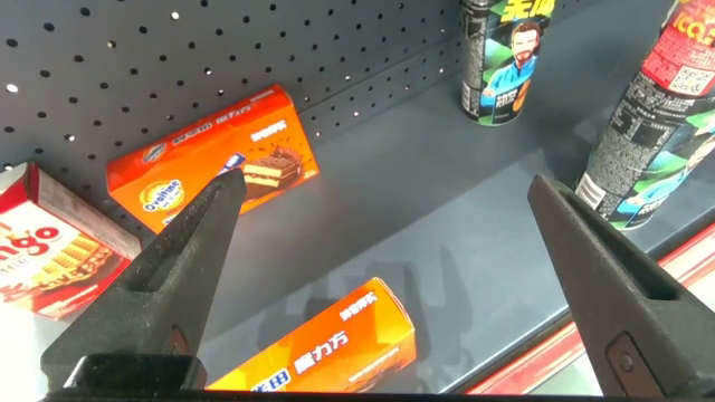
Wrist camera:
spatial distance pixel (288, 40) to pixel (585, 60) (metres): 0.387
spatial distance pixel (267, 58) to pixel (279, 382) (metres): 0.274
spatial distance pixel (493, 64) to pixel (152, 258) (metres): 0.354
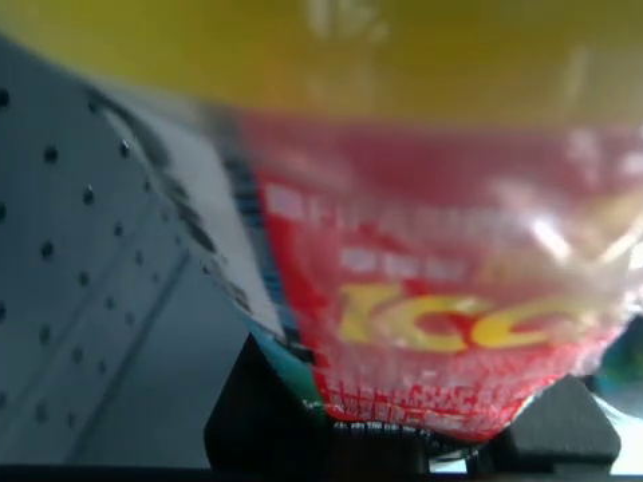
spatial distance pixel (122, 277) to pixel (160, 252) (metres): 0.025
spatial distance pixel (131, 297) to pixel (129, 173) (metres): 0.061
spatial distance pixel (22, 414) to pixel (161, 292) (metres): 0.078
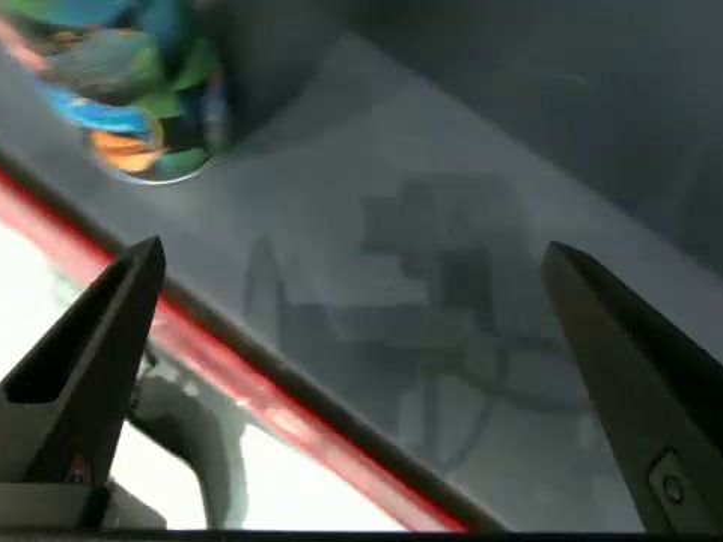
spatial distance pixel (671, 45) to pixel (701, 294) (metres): 0.121
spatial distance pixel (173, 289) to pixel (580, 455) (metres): 0.188
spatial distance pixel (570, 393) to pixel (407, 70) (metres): 0.165
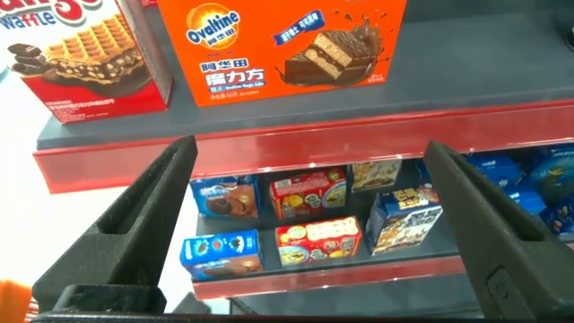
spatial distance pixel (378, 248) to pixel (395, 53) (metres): 0.378
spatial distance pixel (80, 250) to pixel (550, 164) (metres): 0.769
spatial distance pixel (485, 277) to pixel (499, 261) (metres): 0.009
